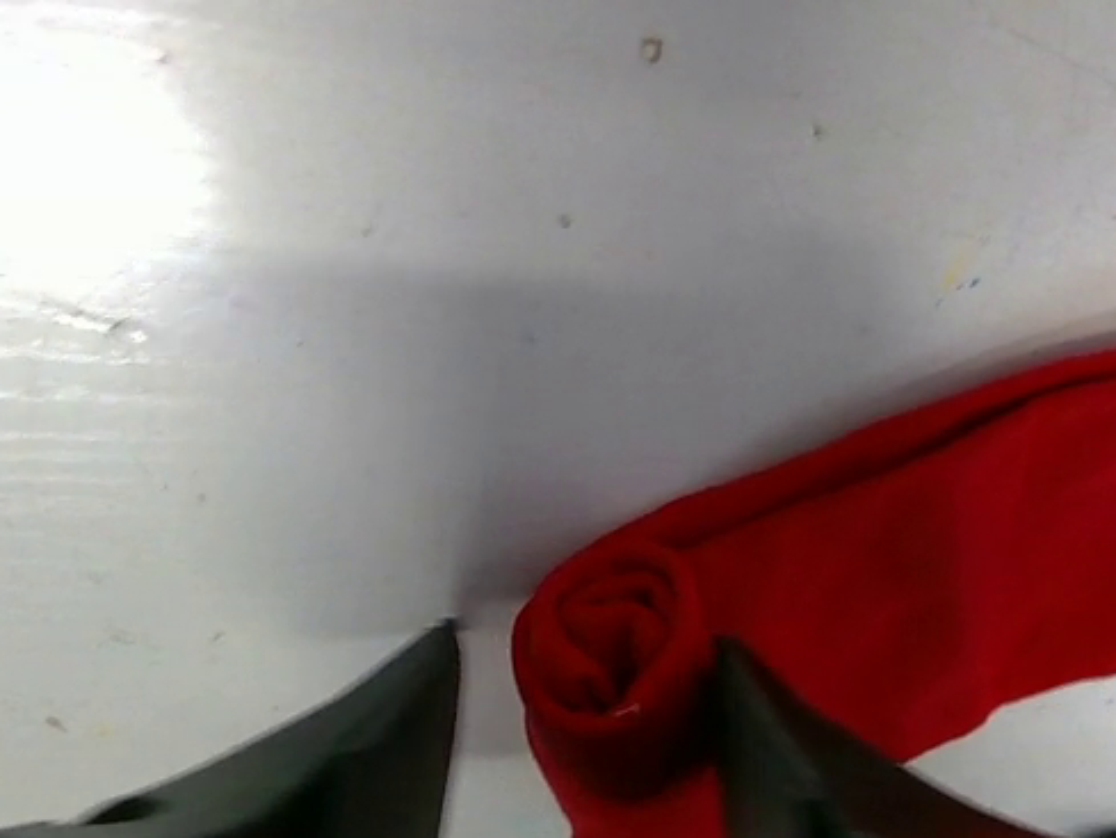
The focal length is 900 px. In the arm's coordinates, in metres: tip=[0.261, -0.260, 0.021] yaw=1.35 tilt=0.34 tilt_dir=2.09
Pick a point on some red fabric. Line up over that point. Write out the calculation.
Red fabric: pixel (993, 549)
Going straight down, the gripper lands at: (586, 650)
Gap right in the picture ≈ 0.074 m
Gap up in the picture ≈ 0.008 m
Picture right, in the arm's axes = (cos(yaw), sin(yaw)) = (cos(1.35), sin(1.35)) = (0.219, 0.976)
Picture up, in the arm's axes = (-sin(yaw), cos(yaw)) = (-0.976, 0.219)
Move = gap right * picture right + gap up * picture up = 0.074 * (0.219, 0.976) + 0.008 * (-0.976, 0.219) = (0.008, 0.074) m
Goal = tip + move = (0.261, -0.260) + (0.008, 0.074) = (0.269, -0.186) m
Length of the move = sqrt(0.008^2 + 0.074^2) = 0.074 m
Already lined up (within 0.02 m)? 0.074 >= 0.02, so no
